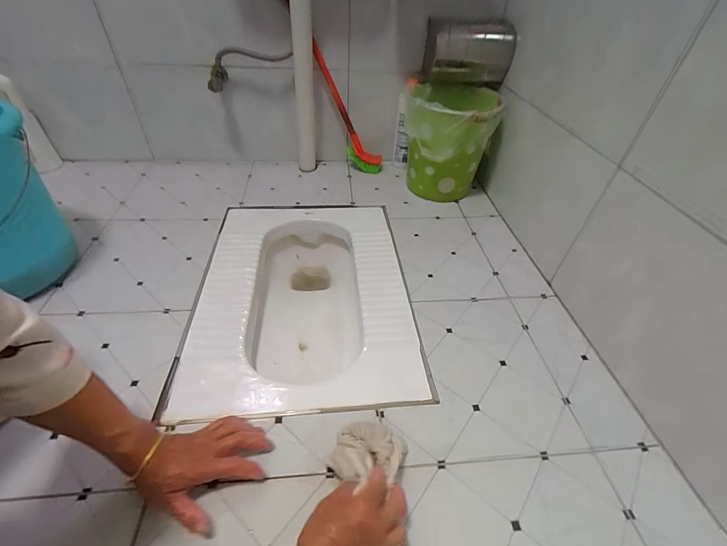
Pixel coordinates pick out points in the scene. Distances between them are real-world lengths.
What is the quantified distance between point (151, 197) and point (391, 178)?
70.3cm

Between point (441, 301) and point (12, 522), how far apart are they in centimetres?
68.3

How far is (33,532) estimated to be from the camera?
393 mm

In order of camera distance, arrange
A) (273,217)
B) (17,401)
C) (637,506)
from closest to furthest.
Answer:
(17,401) → (637,506) → (273,217)

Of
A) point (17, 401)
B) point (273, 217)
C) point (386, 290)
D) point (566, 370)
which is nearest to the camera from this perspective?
point (17, 401)

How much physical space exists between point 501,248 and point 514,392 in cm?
39.0

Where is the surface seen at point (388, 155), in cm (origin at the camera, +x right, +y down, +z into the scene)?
(9.0, -42.6, 124.2)

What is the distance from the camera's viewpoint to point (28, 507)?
1.350 ft

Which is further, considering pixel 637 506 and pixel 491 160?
pixel 491 160

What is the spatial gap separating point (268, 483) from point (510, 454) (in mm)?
334

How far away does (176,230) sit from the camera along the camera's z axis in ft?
2.77

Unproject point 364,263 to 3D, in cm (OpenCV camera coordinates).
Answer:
(0.3, -2.2, 79.9)

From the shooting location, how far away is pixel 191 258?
0.76 m

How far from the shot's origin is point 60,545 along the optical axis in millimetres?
386

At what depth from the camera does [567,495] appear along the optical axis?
449mm

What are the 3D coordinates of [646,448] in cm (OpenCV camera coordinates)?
(41.3, 25.6, 49.7)

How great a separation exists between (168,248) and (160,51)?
0.62 metres

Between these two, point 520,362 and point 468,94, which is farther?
point 468,94

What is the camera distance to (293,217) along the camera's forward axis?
3.011 feet

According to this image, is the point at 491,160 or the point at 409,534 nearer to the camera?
the point at 409,534

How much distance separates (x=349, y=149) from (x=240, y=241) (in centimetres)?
51.3

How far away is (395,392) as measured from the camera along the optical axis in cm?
54.5

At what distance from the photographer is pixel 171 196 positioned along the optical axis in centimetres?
97.5
